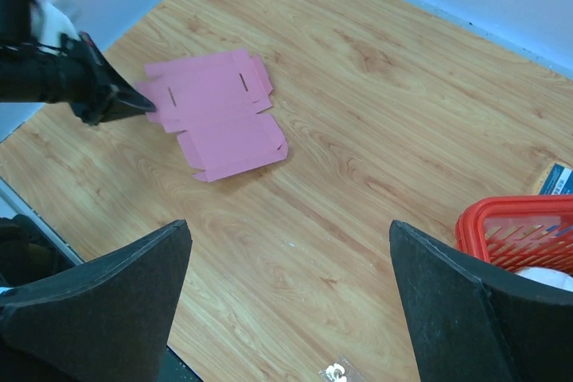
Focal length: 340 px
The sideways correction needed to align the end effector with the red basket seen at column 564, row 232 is 24.5 centimetres to the right.
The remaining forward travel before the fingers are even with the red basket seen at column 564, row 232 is 7.8 centimetres.
